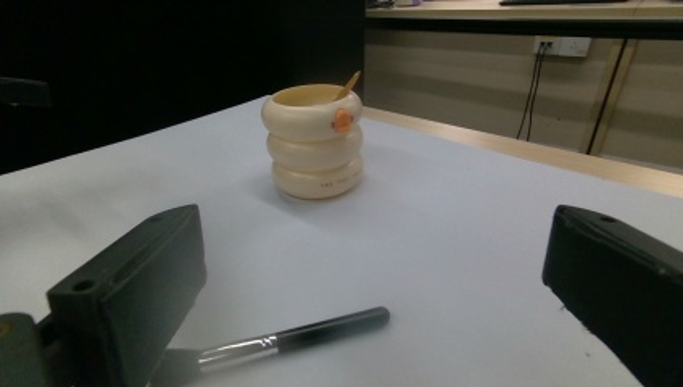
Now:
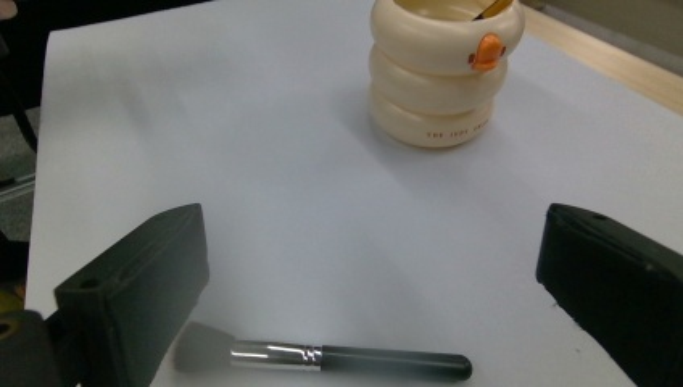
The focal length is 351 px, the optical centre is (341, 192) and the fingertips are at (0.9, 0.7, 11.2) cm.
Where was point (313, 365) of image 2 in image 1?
[272, 348]
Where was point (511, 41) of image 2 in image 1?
[356, 113]
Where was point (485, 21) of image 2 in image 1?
[336, 103]
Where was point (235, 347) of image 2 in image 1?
[203, 357]
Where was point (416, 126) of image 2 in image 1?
[312, 182]
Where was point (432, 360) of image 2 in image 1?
[358, 316]
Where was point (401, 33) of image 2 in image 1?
[285, 119]
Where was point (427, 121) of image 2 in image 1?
[319, 176]
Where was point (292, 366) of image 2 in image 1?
[254, 355]
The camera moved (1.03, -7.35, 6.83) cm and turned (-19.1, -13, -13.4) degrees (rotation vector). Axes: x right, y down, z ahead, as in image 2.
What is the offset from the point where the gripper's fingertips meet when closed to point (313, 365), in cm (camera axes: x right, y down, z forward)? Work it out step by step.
In image 1: (272, 348)
Lens distortion: small
Corrected for the turn = (272, 348) rotated by (19.1, 13, 13.4) degrees = (337, 211)
Shift in y = 211 - 365 = -154 px
Pixels from centre = 211 - 192 = 19 px
Depth = (focal length * move down - pixels from centre * move ahead) / shift = (351 * (-7.35) - 19 * 6.83) / (-154) = (-2579.85 - 129.77) / (-154) = -2709.62 / (-154) = 17.6 cm
Right of the camera = (x - centre x) * depth / focal length = (313 - 341) * 17.6 / 351 = -1.4 cm
Down from the camera = (y - centre y) * depth / focal length = (365 - 192) * 17.6 / 351 = 8.7 cm
Offset = (right, down, depth) - fingertips = (-1.4, 8.7, 17.6) - (0.9, 0.7, 11.2) = (-2.3, 8.0, 6.4) cm
Is that point where the fingertips would close? no
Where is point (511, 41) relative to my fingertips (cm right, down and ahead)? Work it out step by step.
In image 1: (356, 113)
Lens distortion: small
Corrected for the turn = (356, 113) rotated by (19.1, 13, 13.4) degrees = (484, -15)
Shift in y = -15 - 41 = -56 px
Pixels from centre = -15 - 192 = -207 px
Depth = (focal length * move down - pixels from centre * move ahead) / shift = (351 * (-7.35) - (-207) * 6.83) / (-56) = (-2579.85 - (-1413.81)) / (-56) = -1166.04 / (-56) = 20.8 cm
Right of the camera = (x - centre x) * depth / focal length = (511 - 341) * 20.8 / 351 = 10.1 cm
Down from the camera = (y - centre y) * depth / focal length = (41 - 192) * 20.8 / 351 = -8.9 cm
Offset = (right, down, depth) - fingertips = (10.1, -8.9, 20.8) - (0.9, 0.7, 11.2) = (9.2, -9.6, 9.6) cm
Is that point where the fingertips would close? no
